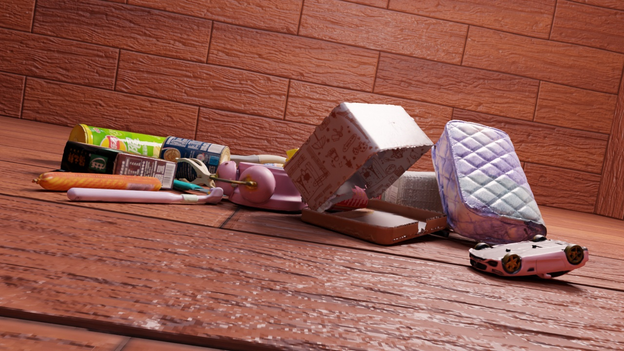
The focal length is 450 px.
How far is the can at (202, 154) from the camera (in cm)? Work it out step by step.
Edges: (161, 148), (229, 159)
Physical span across the line of sight ≈ 12.5 cm
Apparent span = √((229 − 161)² + (159 − 148)²) = 69 px
Depth = focal length × physical span ÷ apparent span = 450 × 12.5 ÷ 69 = 81.5 cm
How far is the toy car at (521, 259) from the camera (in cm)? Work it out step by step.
Edges: (469, 252), (588, 259)
Physical span across the line of sight ≈ 12.2 cm
Apparent span = √((588 − 469)² + (259 − 252)²) = 119 px
Depth = focal length × physical span ÷ apparent span = 450 × 12.2 ÷ 119 = 46.1 cm
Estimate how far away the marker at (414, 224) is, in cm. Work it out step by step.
Edges: (373, 225), (447, 225)
Physical span across the line of sight ≈ 10.9 cm
Apparent span = 447 − 373 = 74 px
Depth = focal length × physical span ÷ apparent span = 450 × 10.9 ÷ 74 = 66.3 cm
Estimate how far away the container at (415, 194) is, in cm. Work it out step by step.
Edges: (381, 196), (443, 209)
Physical span across the line of sight ≈ 10.6 cm
Apparent span = √((443 − 381)² + (209 − 196)²) = 63 px
Depth = focal length × physical span ÷ apparent span = 450 × 10.6 ÷ 63 = 75.7 cm
